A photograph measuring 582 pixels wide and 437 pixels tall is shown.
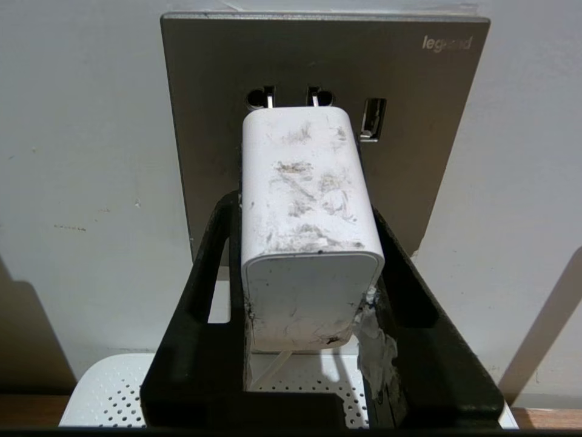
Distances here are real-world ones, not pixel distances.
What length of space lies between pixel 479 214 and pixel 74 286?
18.1 cm

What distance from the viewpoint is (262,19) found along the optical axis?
10.8 cm

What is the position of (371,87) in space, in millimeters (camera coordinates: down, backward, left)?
(-39, -119, -24)

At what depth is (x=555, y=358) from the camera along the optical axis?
0.20 meters

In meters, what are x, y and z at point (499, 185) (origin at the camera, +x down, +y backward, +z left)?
(-0.012, -0.148, -0.076)

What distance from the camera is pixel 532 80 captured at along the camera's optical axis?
0.13 m

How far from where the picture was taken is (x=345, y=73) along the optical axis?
117 millimetres

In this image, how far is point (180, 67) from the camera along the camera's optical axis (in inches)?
4.48

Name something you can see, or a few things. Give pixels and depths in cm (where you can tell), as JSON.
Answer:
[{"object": "adapter", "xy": [307, 201]}, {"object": "grey wall socket", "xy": [324, 55], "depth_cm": 11.3}]

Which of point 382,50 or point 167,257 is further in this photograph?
point 167,257

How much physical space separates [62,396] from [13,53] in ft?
0.64

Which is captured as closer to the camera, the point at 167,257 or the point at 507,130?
the point at 507,130

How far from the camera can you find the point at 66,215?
157mm

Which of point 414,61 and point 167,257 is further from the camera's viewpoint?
point 167,257

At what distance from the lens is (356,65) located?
0.378ft

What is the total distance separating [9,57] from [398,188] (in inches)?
5.39

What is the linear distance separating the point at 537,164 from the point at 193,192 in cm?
12.1

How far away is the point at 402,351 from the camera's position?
77 millimetres
